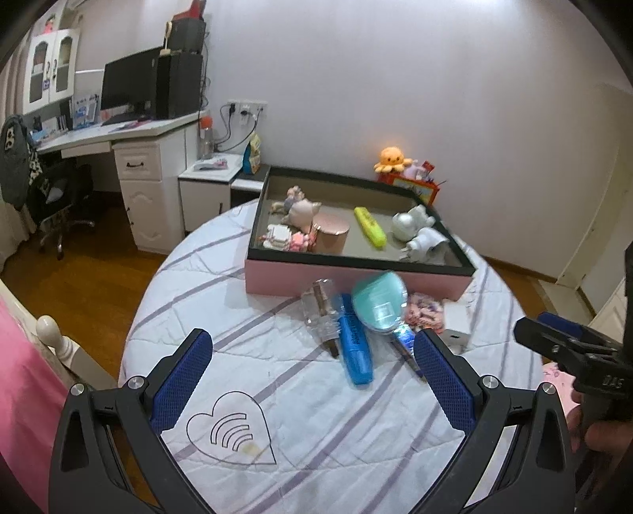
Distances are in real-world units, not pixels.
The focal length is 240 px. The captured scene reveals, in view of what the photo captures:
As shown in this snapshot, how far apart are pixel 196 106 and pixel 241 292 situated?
4.484 feet

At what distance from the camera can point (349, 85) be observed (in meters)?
1.09

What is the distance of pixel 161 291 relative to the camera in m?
0.23

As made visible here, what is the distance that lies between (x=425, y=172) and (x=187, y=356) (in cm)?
155.5

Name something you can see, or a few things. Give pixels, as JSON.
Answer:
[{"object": "teal round mirror", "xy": [380, 299]}]

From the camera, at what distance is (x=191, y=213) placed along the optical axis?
1.23 metres

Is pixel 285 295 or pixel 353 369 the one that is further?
pixel 285 295

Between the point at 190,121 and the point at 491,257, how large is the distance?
97.80 inches

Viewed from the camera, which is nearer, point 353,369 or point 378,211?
point 353,369

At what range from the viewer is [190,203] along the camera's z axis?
3.892 feet

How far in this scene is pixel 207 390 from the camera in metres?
0.16

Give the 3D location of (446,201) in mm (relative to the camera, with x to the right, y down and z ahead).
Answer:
(950, -414, 1486)

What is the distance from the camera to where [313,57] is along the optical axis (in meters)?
0.99

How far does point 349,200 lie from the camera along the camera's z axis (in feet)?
1.45

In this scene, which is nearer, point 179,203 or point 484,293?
point 484,293

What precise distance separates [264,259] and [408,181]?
3.991ft

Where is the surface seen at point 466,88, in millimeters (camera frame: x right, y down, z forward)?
(946, -1047, 976)

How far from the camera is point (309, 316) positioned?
23.9 centimetres
